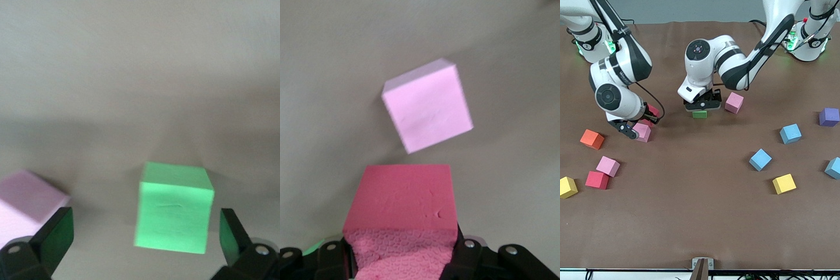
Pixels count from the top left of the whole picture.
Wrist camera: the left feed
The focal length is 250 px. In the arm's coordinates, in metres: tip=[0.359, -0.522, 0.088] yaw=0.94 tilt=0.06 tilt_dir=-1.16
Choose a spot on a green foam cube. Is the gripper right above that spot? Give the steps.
Green foam cube: pixel (175, 207)
Spot straight below the gripper: (151, 194)
Gap right in the image ≈ 0.020 m
Gap up in the image ≈ -0.011 m
Image right, in the arm's axes = (cos(yaw), sin(yaw)) = (cos(0.94), sin(0.94)) = (0.590, 0.808)
Image up, in the arm's axes = (-sin(yaw), cos(yaw)) = (-0.808, 0.590)
Move = gap right × image right + gap up × image up = 0.020 × (0.590, 0.808) + (-0.011) × (-0.808, 0.590) = (0.021, 0.010) m
Goal = tip + move = (0.359, -0.522) + (0.021, 0.010) = (0.380, -0.512) m
Length of the move = √(0.021² + 0.010²) = 0.023 m
Lined up (within 0.02 m)? 0.023 ≥ 0.02, so no
